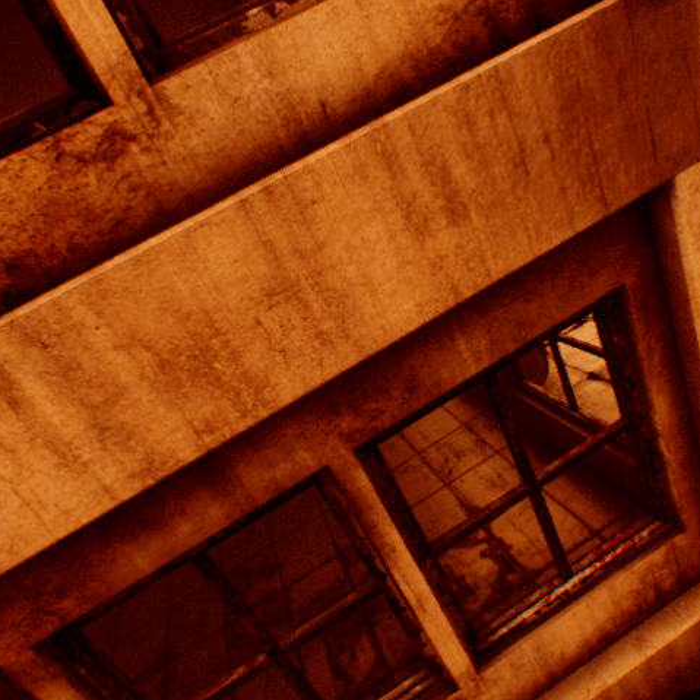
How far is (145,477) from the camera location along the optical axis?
1.51 meters

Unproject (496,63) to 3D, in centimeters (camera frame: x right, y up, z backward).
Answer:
(46, 92, -147)

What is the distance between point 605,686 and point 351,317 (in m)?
2.60

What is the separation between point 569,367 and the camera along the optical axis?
18.2 ft

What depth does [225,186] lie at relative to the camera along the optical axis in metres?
1.44

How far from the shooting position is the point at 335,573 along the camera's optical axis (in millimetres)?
4003

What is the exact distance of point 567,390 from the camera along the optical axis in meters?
3.58

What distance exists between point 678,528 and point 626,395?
0.95 metres

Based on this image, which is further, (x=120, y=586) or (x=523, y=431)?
(x=523, y=431)

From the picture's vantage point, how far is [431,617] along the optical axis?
2318mm

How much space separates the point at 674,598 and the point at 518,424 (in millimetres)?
1848

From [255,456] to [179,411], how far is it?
1.30ft

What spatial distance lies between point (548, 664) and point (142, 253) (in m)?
2.95

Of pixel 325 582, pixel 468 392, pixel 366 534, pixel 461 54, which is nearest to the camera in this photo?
pixel 461 54

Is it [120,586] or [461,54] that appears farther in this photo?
[120,586]

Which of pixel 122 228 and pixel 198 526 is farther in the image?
pixel 198 526

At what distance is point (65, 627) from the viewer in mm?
1789

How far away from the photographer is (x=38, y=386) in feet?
4.34

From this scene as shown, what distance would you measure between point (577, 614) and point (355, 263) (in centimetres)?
237

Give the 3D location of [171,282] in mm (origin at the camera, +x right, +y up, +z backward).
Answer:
(-534, 203, -1355)

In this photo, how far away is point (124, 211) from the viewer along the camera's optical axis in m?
1.37

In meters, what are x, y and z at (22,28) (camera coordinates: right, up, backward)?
(-3.88, 3.81, -5.12)

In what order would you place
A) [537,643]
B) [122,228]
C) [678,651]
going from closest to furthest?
1. [122,228]
2. [537,643]
3. [678,651]
